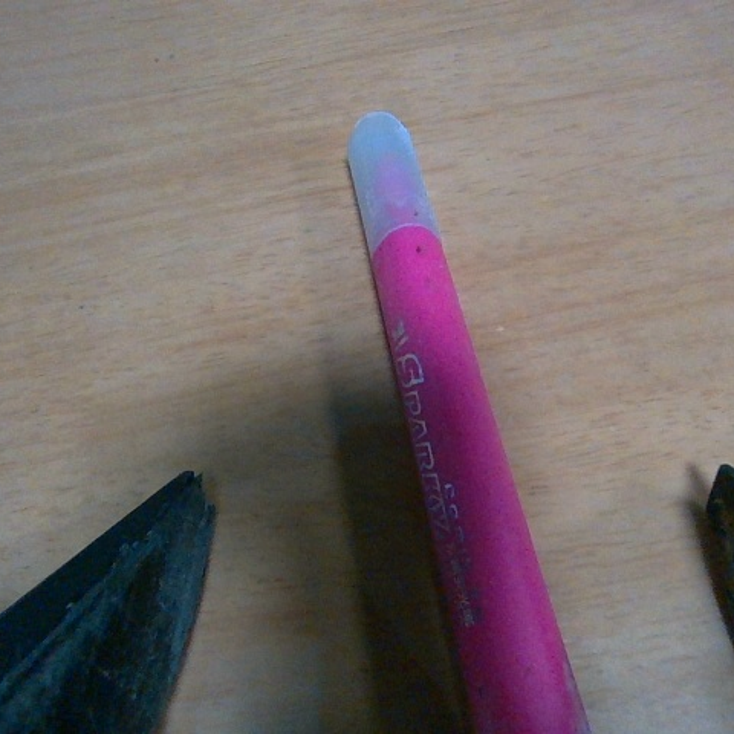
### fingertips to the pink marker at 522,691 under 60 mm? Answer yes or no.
yes

